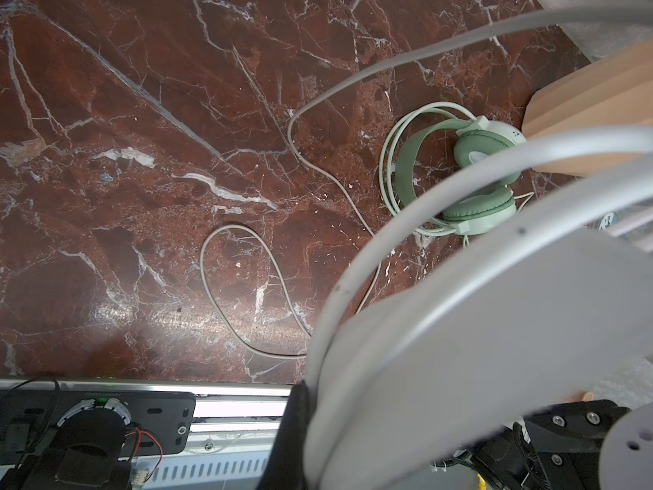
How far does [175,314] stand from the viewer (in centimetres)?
32.6

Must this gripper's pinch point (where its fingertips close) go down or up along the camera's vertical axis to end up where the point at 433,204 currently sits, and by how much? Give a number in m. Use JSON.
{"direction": "up", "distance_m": 0.060}

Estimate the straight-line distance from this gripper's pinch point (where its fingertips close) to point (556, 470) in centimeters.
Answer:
23.7

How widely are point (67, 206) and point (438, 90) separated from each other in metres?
0.52

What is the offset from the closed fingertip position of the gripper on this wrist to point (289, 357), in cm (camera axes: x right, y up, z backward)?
(-5.0, -10.3, -30.6)

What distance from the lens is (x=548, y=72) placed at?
1.838 ft

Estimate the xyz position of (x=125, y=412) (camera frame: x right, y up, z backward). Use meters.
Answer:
(-0.234, -0.181, -0.309)

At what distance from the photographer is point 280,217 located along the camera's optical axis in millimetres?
366

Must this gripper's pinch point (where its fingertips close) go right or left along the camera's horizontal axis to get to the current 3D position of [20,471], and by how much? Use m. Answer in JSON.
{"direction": "left", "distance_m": 0.217}

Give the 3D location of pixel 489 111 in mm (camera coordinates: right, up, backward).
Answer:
(292, 224, -506)

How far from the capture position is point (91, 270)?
28.4cm

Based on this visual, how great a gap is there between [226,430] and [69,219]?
30.8cm

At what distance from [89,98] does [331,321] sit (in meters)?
0.34

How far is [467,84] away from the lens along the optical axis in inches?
18.65

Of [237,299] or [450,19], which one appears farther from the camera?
[450,19]

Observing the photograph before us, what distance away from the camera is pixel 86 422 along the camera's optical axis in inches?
10.50

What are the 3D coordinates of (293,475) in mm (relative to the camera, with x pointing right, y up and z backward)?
(-8, -49, -62)

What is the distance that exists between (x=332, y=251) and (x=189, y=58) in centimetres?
27.9

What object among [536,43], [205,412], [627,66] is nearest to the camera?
[205,412]

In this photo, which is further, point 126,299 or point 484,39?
point 484,39

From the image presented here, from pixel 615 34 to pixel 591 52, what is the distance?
0.127 feet

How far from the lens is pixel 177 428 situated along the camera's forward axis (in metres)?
0.34

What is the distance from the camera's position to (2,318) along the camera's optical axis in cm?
25.8

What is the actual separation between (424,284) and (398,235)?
1.8cm

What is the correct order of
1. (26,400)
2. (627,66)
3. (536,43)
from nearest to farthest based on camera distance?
(26,400), (627,66), (536,43)

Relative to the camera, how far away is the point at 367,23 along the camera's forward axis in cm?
38.0
